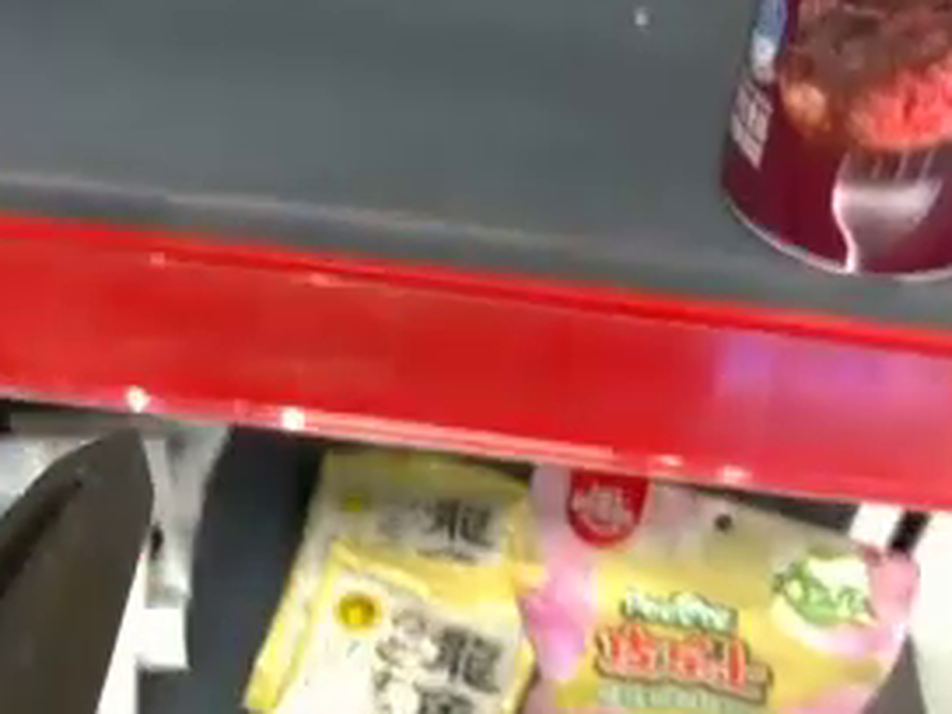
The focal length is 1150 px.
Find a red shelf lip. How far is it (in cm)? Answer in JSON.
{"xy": [106, 316], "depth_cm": 25.2}
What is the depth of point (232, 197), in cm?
24.6
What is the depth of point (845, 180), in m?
0.23
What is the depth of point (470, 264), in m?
0.24
